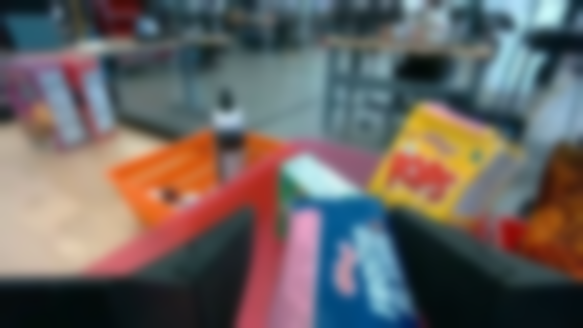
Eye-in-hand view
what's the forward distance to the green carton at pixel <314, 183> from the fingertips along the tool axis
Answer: approx. 9.8cm
